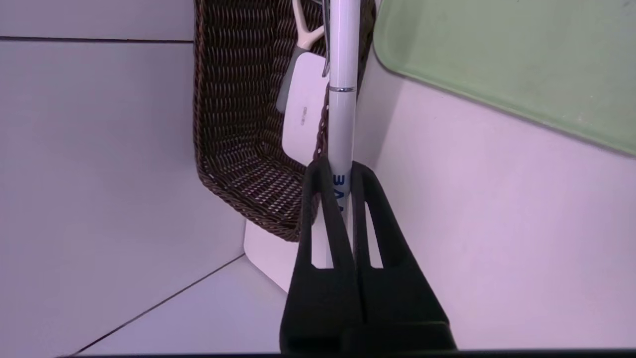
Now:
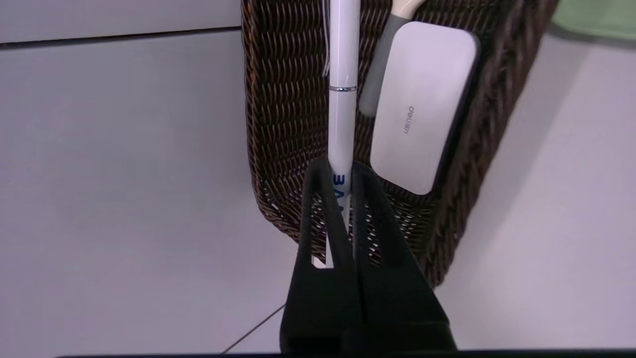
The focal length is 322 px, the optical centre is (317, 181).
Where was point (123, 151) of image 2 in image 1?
[99, 118]
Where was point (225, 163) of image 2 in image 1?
[174, 139]
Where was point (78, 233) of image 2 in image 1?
[59, 174]
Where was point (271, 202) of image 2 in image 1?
[209, 172]
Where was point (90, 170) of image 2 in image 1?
[75, 129]
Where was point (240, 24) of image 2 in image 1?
[193, 39]
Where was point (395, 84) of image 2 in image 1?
[296, 92]
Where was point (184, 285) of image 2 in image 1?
[133, 232]
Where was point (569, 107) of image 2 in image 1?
[397, 115]
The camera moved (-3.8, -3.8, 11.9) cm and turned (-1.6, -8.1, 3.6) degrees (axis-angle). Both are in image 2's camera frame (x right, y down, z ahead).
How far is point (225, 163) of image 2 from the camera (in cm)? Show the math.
Same point in image 1: (174, 139)
Lens distortion: small
Corrected for the turn = (174, 139) rotated by (1.6, 8.1, -3.6) degrees = (223, 139)
Shift in y = 139 - 163 = -24 px
Pixels from centre = 139 - 181 = -42 px
Depth = (focal length * move down - pixels from centre * move ahead) / shift = (322 * (-3.8) - (-42) * 11.9) / (-24) = (-1223.6 - (-499.8)) / (-24) = -723.8 / (-24) = 30.2 cm
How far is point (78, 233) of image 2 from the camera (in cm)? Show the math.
Same point in image 1: (59, 174)
Lens distortion: small
Corrected for the turn = (59, 174) rotated by (1.6, 8.1, -3.6) degrees = (126, 179)
Shift in y = 179 - 233 = -54 px
Pixels from centre = 179 - 181 = -2 px
Depth = (focal length * move down - pixels from centre * move ahead) / shift = (322 * (-3.8) - (-2) * 11.9) / (-54) = (-1223.6 - (-23.8)) / (-54) = -1199.8 / (-54) = 22.2 cm
